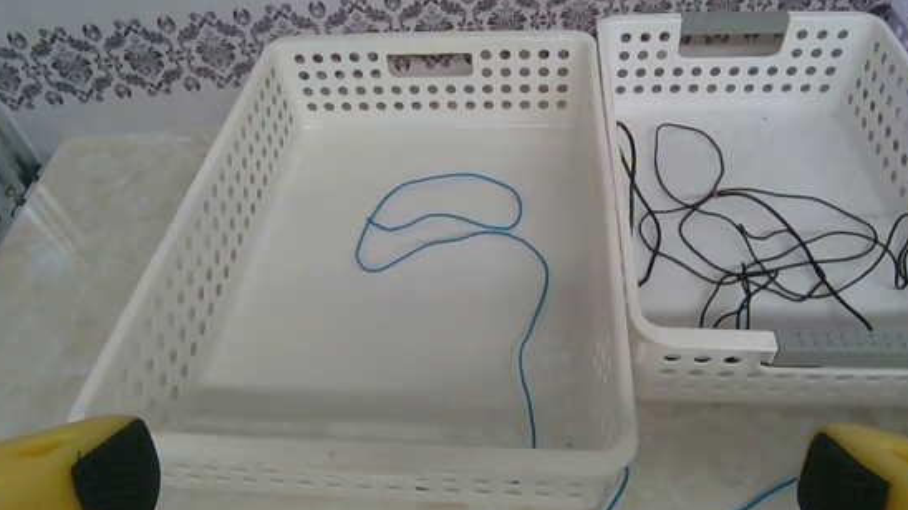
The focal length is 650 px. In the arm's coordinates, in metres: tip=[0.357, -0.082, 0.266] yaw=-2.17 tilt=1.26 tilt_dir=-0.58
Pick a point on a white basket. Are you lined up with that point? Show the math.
White basket: at (280, 368)
Spot straight below the gripper: below the picture
Gap right in the picture ≈ -0.129 m
Gap up in the picture ≈ 0.177 m
Picture right, in the arm's axes = (cos(yaw), sin(yaw)) = (cos(-2.17), sin(-2.17)) = (-0.564, -0.826)
Picture up, in the arm's axes = (-sin(yaw), cos(yaw)) = (0.826, -0.564)
Move = gap right × picture right + gap up × picture up = -0.129 × (-0.564, -0.826) + 0.177 × (0.826, -0.564) = (0.219, 0.007) m
Goal = tip + move = (0.357, -0.082) + (0.219, 0.007) = (0.576, -0.075) m
Length of the move = √(0.219² + 0.007²) = 0.219 m
Lined up (within 0.02 m)? 0.219 ≥ 0.02, so no
